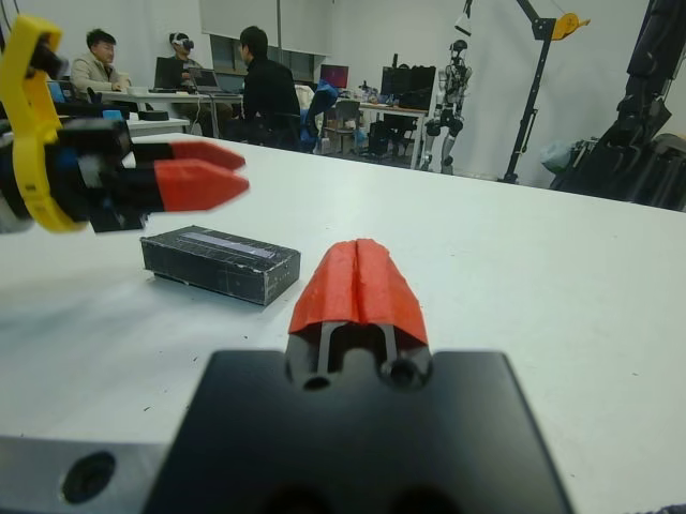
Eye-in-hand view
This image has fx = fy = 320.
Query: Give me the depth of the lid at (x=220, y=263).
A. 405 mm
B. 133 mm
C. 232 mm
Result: C.
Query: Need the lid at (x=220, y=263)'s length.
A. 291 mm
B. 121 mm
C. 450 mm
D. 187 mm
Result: B.
